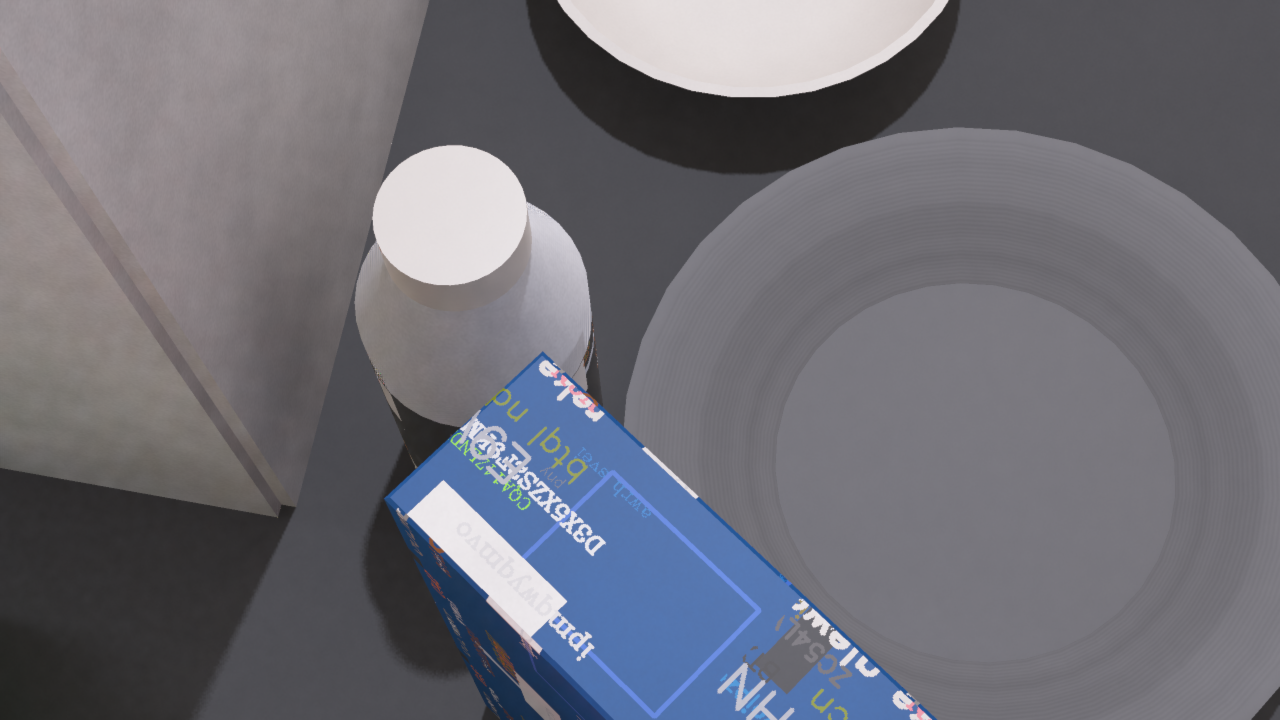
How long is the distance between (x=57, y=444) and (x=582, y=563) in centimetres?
20.6

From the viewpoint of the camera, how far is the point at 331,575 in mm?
490

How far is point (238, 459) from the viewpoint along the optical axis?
1.483 feet

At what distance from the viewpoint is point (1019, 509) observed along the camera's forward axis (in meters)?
0.487

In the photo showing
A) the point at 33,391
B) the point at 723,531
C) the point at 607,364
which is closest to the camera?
the point at 723,531

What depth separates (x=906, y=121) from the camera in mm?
532

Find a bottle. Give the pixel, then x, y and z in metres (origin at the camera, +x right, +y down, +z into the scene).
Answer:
[466, 293], at (-0.034, -0.013, 0.377)

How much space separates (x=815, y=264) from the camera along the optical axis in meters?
0.506

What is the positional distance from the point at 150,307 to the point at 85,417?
7.8cm

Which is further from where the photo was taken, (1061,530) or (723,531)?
(1061,530)

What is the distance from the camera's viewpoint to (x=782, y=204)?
1.658 feet

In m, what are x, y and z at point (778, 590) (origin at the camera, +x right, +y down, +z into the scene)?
(0.022, 0.037, 0.309)

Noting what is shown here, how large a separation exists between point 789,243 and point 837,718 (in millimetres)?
221

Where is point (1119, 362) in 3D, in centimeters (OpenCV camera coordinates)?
(12.3, 0.1, 50.1)

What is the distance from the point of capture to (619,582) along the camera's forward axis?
310mm

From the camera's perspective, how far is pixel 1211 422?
49.0 cm

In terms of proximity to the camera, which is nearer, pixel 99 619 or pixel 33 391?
pixel 33 391

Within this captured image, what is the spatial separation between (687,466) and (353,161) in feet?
0.377
